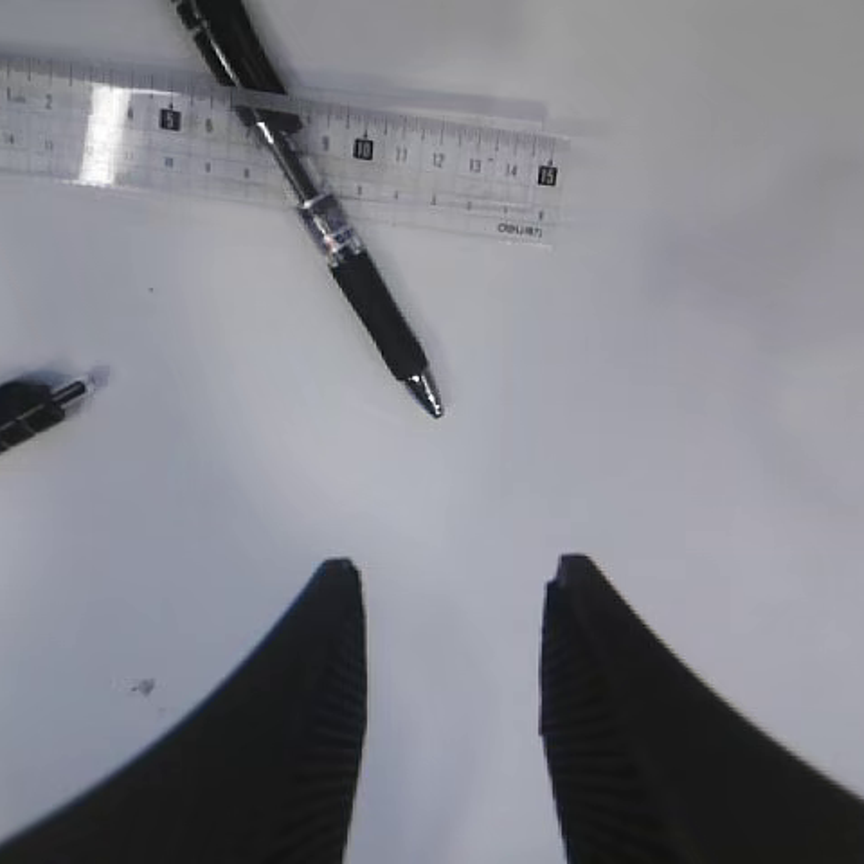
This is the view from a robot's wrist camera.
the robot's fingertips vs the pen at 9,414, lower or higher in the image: lower
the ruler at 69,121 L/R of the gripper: left
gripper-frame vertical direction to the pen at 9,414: down
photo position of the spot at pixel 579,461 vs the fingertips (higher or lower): higher
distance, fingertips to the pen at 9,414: 168 mm
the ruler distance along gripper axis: 144 mm
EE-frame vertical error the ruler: 43 mm up
